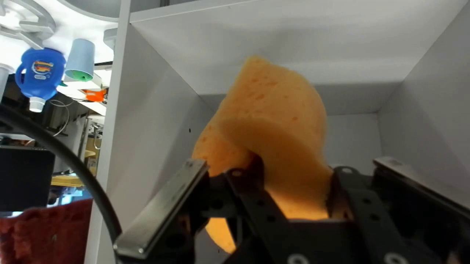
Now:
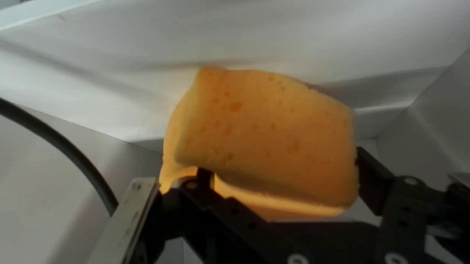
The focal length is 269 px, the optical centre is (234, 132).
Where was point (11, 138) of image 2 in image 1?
[160, 80]
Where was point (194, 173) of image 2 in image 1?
on the gripper
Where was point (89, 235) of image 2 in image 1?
[182, 154]
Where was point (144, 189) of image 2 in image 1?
on the gripper
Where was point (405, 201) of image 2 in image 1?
on the gripper
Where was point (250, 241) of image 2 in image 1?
on the gripper
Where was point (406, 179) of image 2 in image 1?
on the gripper
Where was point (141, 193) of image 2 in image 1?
on the gripper
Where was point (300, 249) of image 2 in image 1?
on the gripper
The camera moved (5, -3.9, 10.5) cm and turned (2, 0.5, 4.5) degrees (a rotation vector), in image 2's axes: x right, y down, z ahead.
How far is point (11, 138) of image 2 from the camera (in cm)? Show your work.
Match in image 1: (160, 80)
Lens distortion: small
With the camera's turn undone = (160, 80) rotated by (-2, -0.5, -4.5) degrees = (154, 96)
Parallax in x = 154 - 11 = 143 px
Pixels from centre = 154 - 234 = -80 px
Depth = (focal length * move right - pixels from centre * move ahead) / parallax = (269 * 5 - (-80) * 10.5) / 143 = (1345 - (-840)) / 143 = 2185 / 143 = 15.3 cm
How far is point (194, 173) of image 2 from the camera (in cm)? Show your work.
Match in image 1: it moves with the camera, so can't triangulate
Depth ~ 13.4 cm
